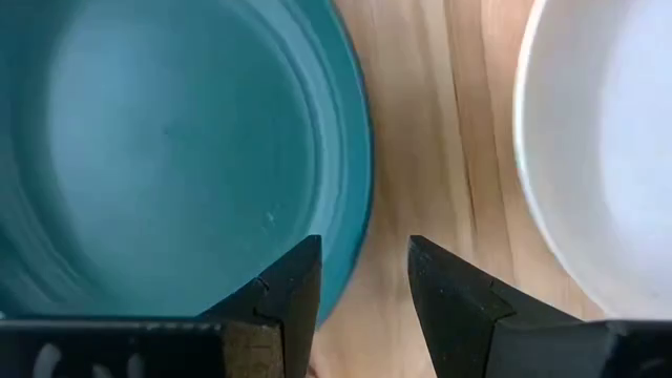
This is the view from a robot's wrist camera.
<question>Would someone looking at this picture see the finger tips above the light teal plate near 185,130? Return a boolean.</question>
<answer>False.</answer>
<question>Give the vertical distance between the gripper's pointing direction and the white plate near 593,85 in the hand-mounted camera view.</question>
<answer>Up by 5.0 cm.</answer>
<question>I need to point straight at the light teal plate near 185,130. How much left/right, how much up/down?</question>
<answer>Left by 8.1 cm, up by 2.9 cm.</answer>
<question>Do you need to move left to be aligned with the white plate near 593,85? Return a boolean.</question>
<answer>False</answer>
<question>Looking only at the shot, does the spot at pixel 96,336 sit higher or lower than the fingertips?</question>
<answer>Lower.</answer>
